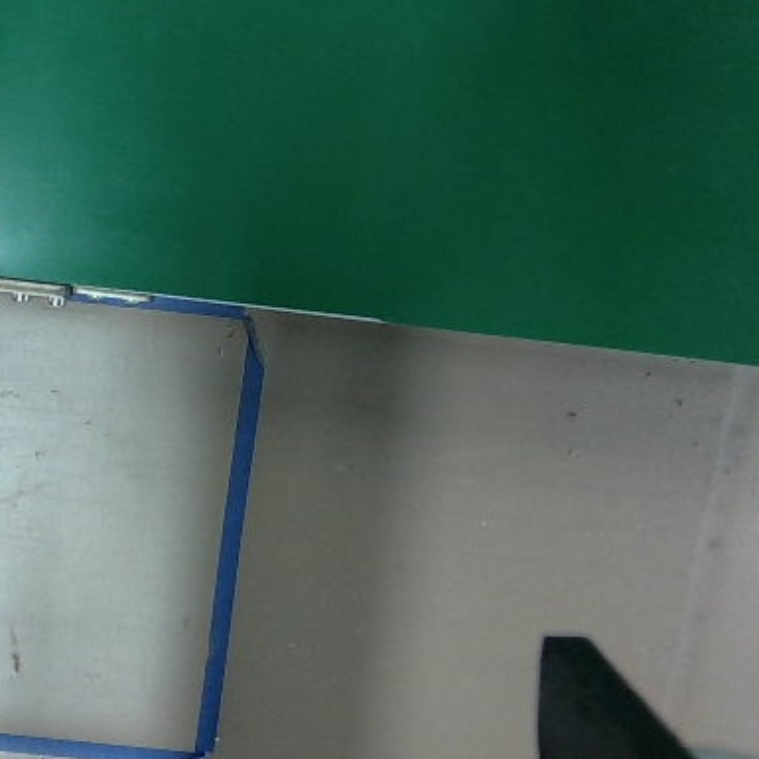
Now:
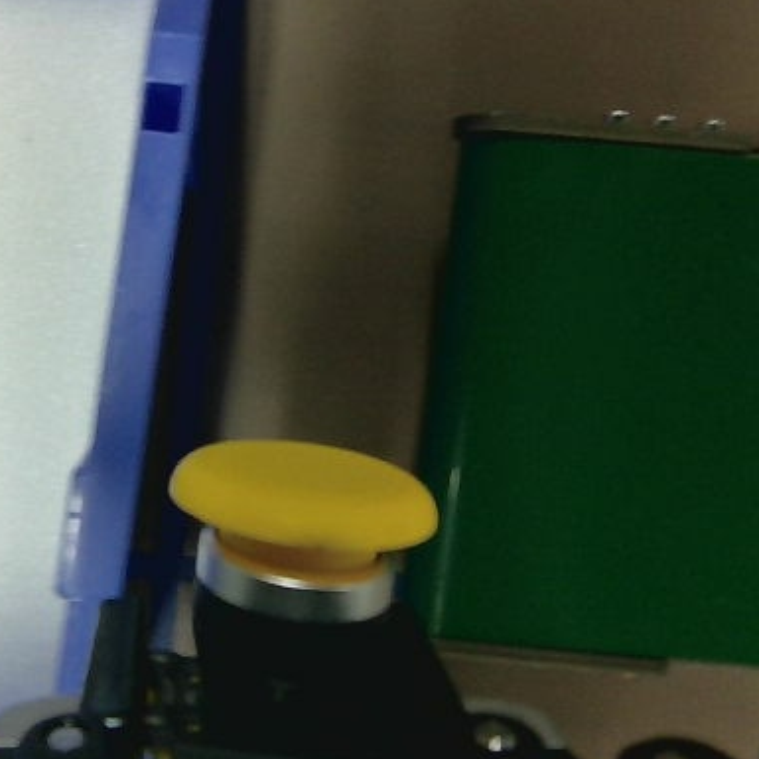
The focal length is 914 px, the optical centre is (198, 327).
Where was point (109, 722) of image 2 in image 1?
on the gripper
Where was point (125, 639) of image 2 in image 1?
on the gripper
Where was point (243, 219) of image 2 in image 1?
out of view
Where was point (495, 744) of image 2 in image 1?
on the gripper
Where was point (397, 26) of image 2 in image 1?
out of view
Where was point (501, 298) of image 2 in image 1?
out of view
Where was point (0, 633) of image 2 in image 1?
out of view
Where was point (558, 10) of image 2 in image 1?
out of view
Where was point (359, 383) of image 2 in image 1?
out of view
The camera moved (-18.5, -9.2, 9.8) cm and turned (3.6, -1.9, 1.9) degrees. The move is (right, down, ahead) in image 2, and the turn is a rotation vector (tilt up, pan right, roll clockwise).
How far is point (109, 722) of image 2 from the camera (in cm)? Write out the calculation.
Match in image 1: it moves with the camera, so can't triangulate
Estimated depth ~ 11.8 cm
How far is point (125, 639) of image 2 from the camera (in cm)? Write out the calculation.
Match in image 1: it moves with the camera, so can't triangulate
Estimated depth ~ 14.2 cm
